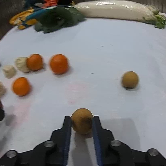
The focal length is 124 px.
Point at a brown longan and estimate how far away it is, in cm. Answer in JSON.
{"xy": [82, 121], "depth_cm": 12.6}
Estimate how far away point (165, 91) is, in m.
0.151
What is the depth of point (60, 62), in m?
0.196
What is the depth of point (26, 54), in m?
0.289
